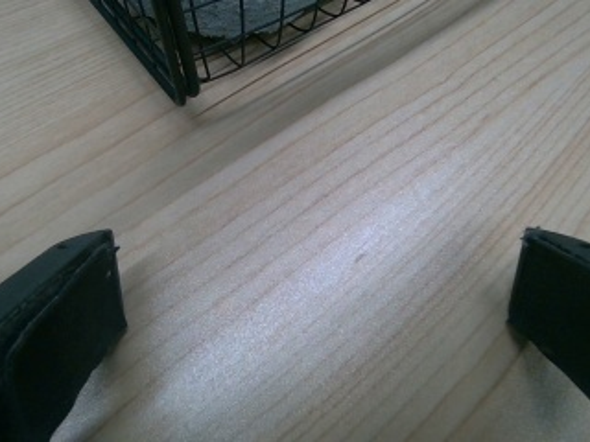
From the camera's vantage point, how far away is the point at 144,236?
0.105 m

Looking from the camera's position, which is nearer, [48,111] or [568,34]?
[48,111]

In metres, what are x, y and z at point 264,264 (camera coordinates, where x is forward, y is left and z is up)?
(0.103, 0.008, -0.011)

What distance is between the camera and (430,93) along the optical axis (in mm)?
131

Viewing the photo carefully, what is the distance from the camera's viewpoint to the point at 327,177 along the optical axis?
0.379 feet

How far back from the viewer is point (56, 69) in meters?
0.130

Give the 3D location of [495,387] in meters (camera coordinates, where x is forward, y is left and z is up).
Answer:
(0.092, -0.045, -0.038)

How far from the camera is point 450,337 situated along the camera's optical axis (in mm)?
97

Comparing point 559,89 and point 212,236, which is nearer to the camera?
point 212,236

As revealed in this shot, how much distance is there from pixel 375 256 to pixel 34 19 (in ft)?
0.484

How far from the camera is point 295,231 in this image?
108mm

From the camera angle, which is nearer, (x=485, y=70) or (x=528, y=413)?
(x=528, y=413)

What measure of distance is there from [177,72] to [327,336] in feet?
0.257

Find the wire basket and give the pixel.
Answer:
(176,56)

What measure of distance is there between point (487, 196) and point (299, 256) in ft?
0.184

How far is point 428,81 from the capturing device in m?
0.133

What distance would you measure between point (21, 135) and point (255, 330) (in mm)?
94

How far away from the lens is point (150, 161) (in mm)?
116
